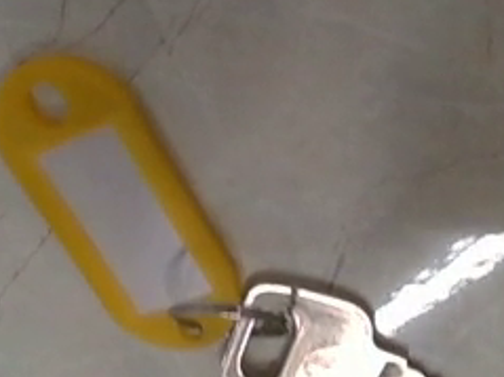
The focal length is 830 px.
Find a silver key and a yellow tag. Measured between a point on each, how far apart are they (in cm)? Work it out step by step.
Silver key: pixel (334, 369), depth: about 12.6 cm
Yellow tag: pixel (76, 142), depth: about 11.3 cm
Offset in the image plane: about 4.9 cm
Depth offset = 12.6 - 11.3 = 1.3 cm
Straight-line distance = sqrt(offset in the image plane^2 + depth offset^2) = sqrt(4.9^2 + 1.3^2) = 5.1 cm
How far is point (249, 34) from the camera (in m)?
0.101
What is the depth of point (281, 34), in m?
0.100
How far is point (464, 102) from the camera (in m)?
0.100
